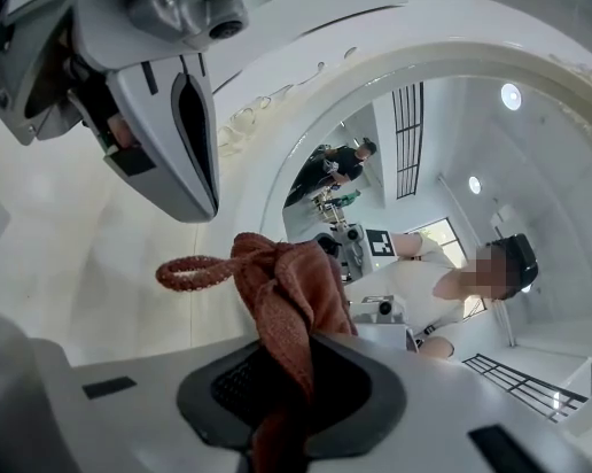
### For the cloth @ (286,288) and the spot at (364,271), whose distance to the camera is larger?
The spot at (364,271)

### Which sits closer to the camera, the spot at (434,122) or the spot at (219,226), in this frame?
The spot at (219,226)

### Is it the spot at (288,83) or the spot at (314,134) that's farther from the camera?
The spot at (288,83)

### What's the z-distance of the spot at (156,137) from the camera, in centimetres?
5.5 cm

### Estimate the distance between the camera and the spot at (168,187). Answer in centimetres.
7.6 cm

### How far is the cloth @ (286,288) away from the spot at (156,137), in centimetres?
9.7 cm

